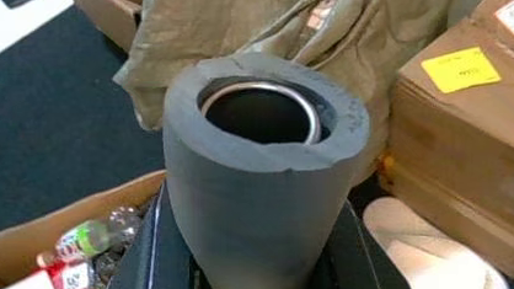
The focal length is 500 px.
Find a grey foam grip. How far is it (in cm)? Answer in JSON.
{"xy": [219, 180], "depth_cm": 6.0}
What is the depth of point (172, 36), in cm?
77.5
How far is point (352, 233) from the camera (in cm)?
8.1
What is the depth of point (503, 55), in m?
0.715
